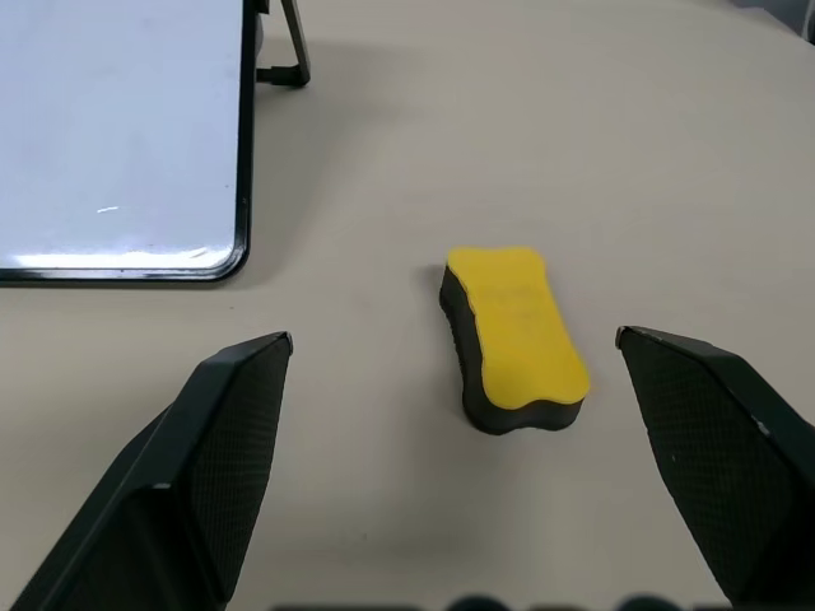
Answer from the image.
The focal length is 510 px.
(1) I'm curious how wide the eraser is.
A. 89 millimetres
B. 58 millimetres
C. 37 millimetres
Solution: C
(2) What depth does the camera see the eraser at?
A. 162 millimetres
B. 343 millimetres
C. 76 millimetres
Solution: A
